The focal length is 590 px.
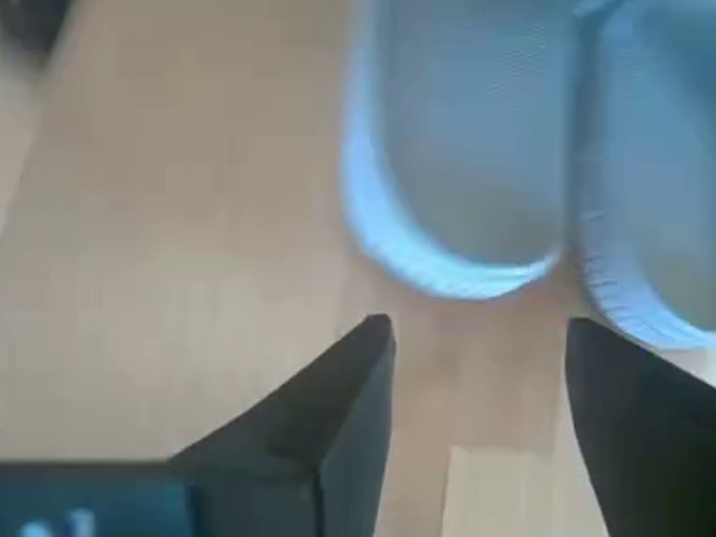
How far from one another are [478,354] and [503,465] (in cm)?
4.0

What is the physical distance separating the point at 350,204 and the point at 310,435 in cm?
13.5

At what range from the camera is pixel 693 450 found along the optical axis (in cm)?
6.4

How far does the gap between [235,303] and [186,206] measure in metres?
0.031

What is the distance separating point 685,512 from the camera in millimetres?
66

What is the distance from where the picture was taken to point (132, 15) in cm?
17.8

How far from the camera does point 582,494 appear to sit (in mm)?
216

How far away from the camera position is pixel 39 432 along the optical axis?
0.492ft

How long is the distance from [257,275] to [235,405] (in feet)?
0.123

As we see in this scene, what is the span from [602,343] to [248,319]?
4.30 inches

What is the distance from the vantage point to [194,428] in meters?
0.165

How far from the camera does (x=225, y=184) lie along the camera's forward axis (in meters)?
0.180

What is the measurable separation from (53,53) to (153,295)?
0.231ft

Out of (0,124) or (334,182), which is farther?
(334,182)

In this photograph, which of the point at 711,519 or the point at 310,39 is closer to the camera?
the point at 711,519

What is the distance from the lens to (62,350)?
0.156 metres

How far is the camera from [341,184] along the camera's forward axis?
0.196 meters

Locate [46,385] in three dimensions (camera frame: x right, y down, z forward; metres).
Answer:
(-0.075, 0.028, 0.153)

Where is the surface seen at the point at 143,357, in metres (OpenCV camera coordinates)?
(-0.056, 0.023, 0.163)

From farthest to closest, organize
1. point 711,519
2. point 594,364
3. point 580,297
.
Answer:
point 580,297 > point 594,364 > point 711,519

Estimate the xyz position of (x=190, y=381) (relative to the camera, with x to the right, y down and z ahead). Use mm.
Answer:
(-45, 31, 167)

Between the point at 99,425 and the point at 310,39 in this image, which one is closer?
the point at 99,425

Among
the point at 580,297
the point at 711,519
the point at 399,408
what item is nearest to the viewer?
the point at 711,519
